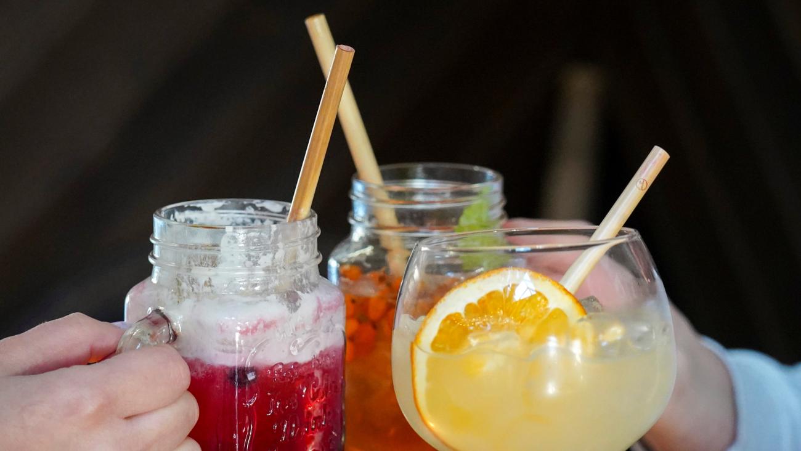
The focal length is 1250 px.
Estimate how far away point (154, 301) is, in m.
0.48
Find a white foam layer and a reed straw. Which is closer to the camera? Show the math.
White foam layer: pixel (248, 323), depth ≈ 46.1 cm
Reed straw: pixel (360, 144), depth ≈ 55.8 cm
Comparison: 46.1 < 55.8
Closer to the camera: white foam layer
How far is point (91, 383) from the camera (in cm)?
42.7
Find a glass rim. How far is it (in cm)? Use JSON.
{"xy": [526, 248], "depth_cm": 43.9}
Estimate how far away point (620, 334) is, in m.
0.45
